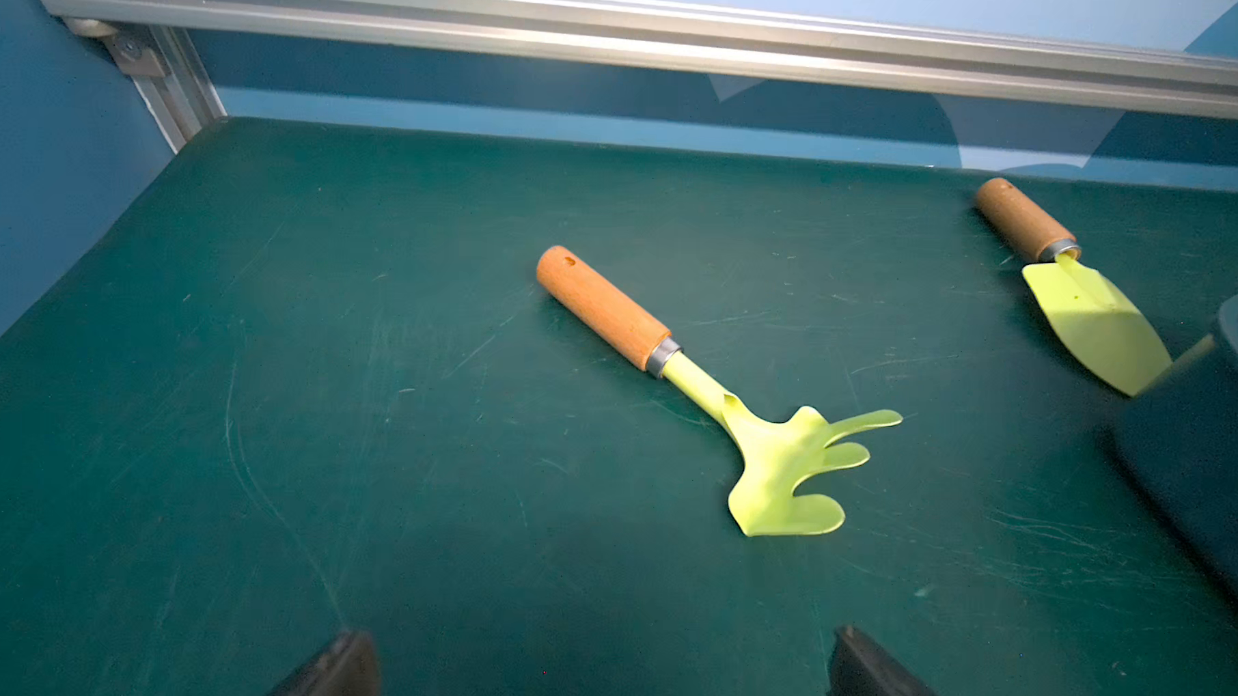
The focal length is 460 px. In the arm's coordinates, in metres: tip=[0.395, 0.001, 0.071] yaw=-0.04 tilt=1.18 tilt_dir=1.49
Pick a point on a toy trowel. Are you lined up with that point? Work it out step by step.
Toy trowel: pixel (1091, 328)
Going straight down, the gripper lands at: (589, 685)
Offset right in the picture ≈ 0.276 m
Offset up in the picture ≈ 0.157 m
Picture right, in the arm's axes = (cos(yaw), sin(yaw)) = (cos(-0.04), sin(-0.04)) = (0.999, -0.040)
Picture up, in the arm's axes = (-sin(yaw), cos(yaw)) = (0.040, 0.999)
Move = offset right × picture right + offset up × picture up = 0.276 × (0.999, -0.040) + 0.157 × (0.040, 0.999) = (0.282, 0.146) m
Goal = tip + move = (0.395, 0.001) + (0.282, 0.146) = (0.677, 0.147) m
Length of the move = √(0.282² + 0.146²) = 0.318 m
Lined up (within 0.02 m)? 0.318 ≥ 0.02, so no
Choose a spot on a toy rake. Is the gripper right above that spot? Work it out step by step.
Toy rake: pixel (772, 456)
Going straight down, the gripper lands at: (589, 685)
Offset right in the picture ≈ 0.072 m
Offset up in the picture ≈ 0.072 m
Picture right, in the arm's axes = (cos(yaw), sin(yaw)) = (cos(-0.04), sin(-0.04)) = (0.999, -0.040)
Picture up, in the arm's axes = (-sin(yaw), cos(yaw)) = (0.040, 0.999)
Move = offset right × picture right + offset up × picture up = 0.072 × (0.999, -0.040) + 0.072 × (0.040, 0.999) = (0.075, 0.069) m
Goal = tip + move = (0.395, 0.001) + (0.075, 0.069) = (0.470, 0.070) m
Length of the move = √(0.075² + 0.069²) = 0.102 m
Lined up (within 0.02 m)? 0.102 ≥ 0.02, so no
